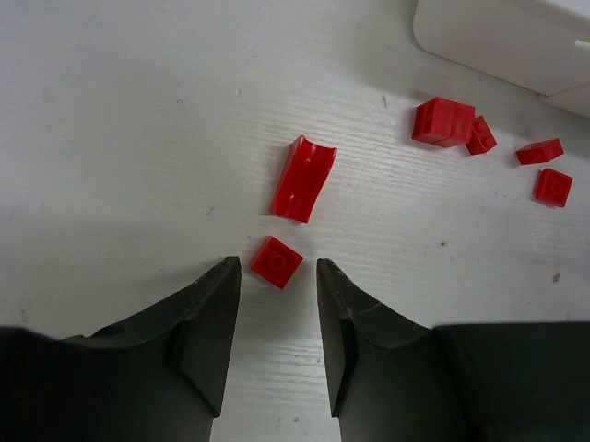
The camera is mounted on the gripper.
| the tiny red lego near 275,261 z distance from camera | 14.7 cm |
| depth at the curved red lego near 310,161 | 14.3 cm |
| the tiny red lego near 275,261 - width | 1.7 cm |
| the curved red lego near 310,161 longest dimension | 3.2 cm |
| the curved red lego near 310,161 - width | 1.7 cm |
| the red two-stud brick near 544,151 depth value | 16.5 cm |
